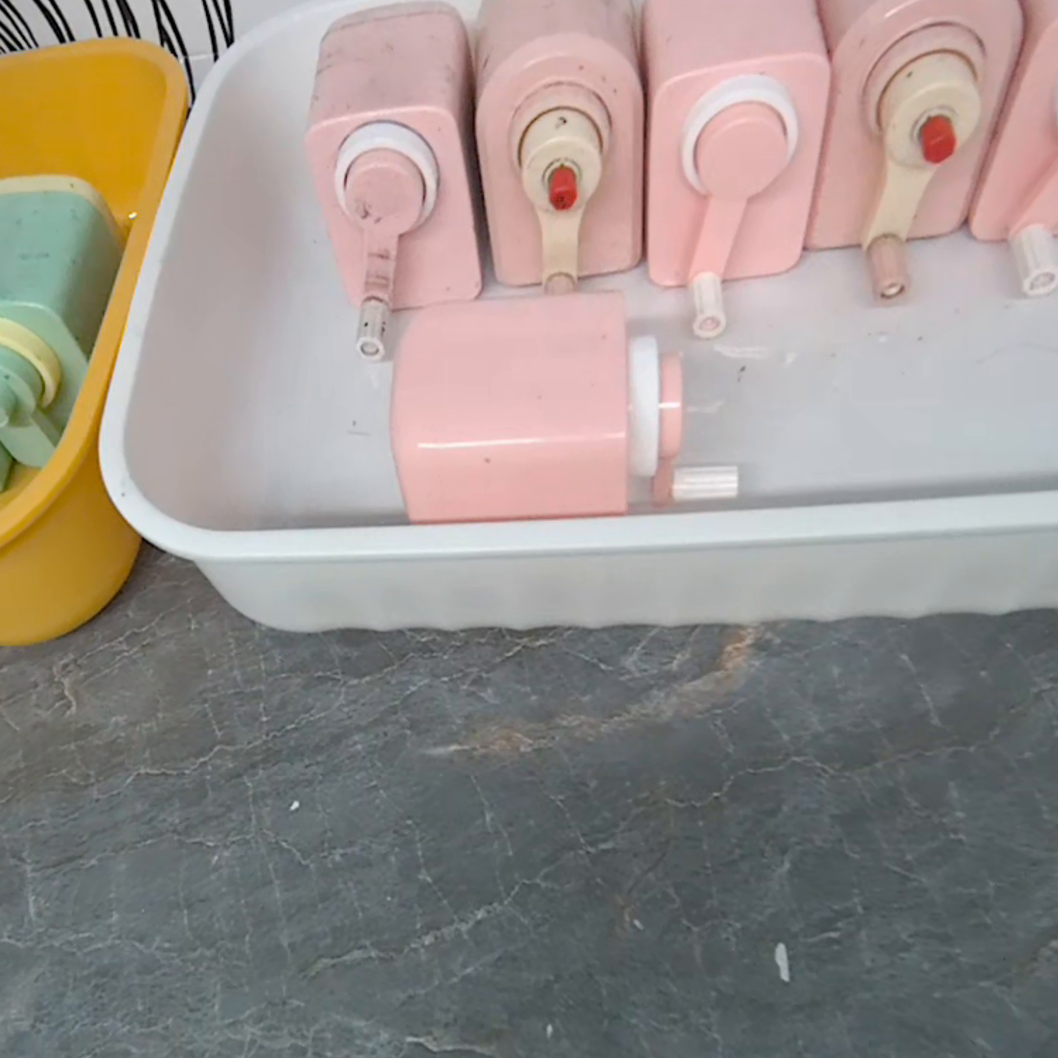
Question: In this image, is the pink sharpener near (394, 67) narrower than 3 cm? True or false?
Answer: False

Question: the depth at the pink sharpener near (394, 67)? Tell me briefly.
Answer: Estimated at 32.2 cm.

